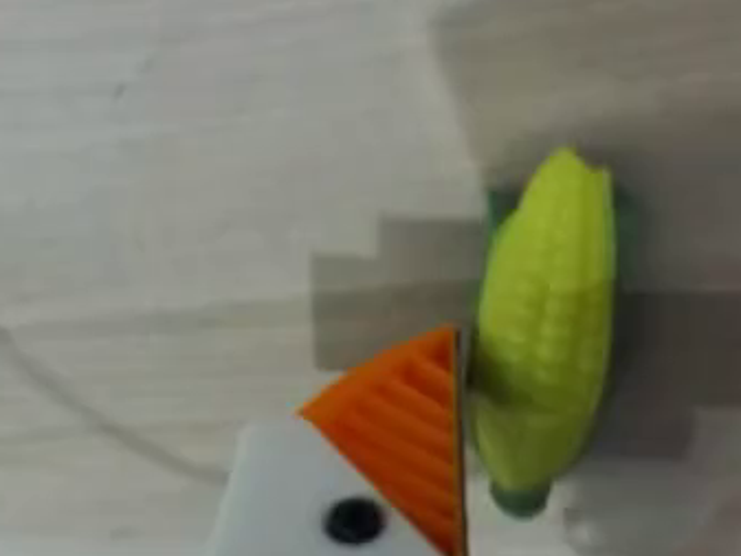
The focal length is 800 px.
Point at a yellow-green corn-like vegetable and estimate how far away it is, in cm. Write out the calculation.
Position in the image: (553, 260)
Edge pixels: (477, 325), (611, 338)
Size in pixels = √((611 − 477)² + (338 − 325)²) = 135 px
Actual size ≈ 3.1 cm
Depth = focal length × actual size ÷ size in pixels = 800 × 3.1 ÷ 135 = 18.4 cm
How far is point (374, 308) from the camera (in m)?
0.22
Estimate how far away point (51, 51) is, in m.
0.19
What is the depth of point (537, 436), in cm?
20.5
